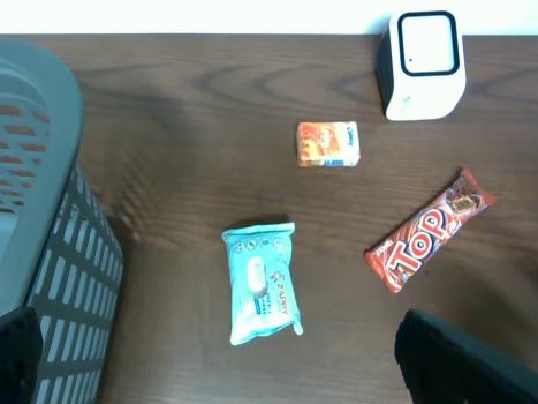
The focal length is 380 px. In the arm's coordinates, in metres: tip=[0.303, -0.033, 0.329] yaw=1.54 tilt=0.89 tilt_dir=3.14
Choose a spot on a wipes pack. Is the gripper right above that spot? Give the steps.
Wipes pack: pixel (265, 312)
Where the gripper would land: (224, 361)
Error right in the image ≈ 0.044 m
Error up in the image ≈ 0.048 m
Image right, in the arm's axes = (cos(yaw), sin(yaw)) = (cos(1.54), sin(1.54)) = (0.031, 1.000)
Image up, in the arm's axes = (-sin(yaw), cos(yaw)) = (-1.000, 0.031)
Move = error right × image right + error up × image up = 0.044 × (0.031, 1.000) + 0.048 × (-1.000, 0.031) = (-0.047, 0.045) m
New position = tip + move = (0.303, -0.033) + (-0.047, 0.045) = (0.256, 0.012) m
Length of the move = √((-0.047)² + 0.045²) = 0.065 m
Lined up (within 0.02 m)? 0.065 ≥ 0.02, so no
